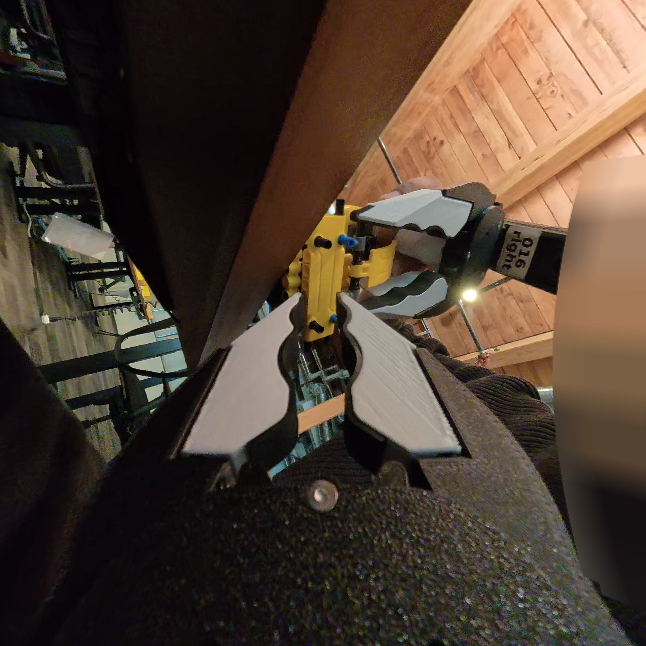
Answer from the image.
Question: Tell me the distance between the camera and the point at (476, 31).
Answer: 2067 millimetres.

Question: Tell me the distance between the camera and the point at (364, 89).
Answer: 65 millimetres.

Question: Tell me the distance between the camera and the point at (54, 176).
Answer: 1677 millimetres.

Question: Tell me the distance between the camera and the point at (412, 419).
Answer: 71 millimetres.

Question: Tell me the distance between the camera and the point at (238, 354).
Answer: 92 millimetres.

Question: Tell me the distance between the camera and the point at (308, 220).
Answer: 104 millimetres.

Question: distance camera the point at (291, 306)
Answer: 119 millimetres.

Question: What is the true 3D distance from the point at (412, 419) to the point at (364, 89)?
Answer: 82 millimetres.

